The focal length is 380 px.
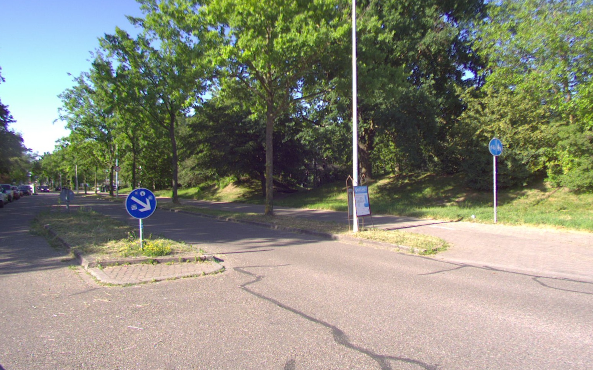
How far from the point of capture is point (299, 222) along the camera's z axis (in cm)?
1373

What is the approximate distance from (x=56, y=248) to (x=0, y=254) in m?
1.03

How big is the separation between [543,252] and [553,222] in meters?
4.54

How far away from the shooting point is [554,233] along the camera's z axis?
1029cm

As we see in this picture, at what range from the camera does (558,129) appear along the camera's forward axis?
1839 cm

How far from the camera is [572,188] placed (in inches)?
695

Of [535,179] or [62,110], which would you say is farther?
[62,110]

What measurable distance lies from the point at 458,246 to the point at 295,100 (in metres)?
10.7

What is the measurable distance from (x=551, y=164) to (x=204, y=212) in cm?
1878

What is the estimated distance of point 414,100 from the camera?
19424 mm

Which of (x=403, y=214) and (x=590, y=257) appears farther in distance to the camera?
(x=403, y=214)

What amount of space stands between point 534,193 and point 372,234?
12108 mm

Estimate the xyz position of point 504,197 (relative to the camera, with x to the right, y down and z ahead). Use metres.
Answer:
(10.02, 0.55, 18.38)

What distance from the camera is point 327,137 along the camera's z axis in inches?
846

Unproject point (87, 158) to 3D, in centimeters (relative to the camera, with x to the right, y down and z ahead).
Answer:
(-3009, -371, 5460)

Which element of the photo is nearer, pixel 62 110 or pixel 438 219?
pixel 438 219

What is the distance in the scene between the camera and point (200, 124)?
92.1 feet

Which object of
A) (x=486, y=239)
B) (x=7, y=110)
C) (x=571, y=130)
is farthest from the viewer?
(x=7, y=110)

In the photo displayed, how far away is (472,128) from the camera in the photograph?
19646 mm

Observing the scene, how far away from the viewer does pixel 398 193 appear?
22.7 m

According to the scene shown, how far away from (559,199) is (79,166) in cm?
6737

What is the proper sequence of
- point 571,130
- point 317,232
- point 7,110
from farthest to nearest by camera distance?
point 7,110 > point 571,130 > point 317,232

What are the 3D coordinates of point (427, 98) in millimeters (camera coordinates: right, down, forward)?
(6496, -4160, 18914)
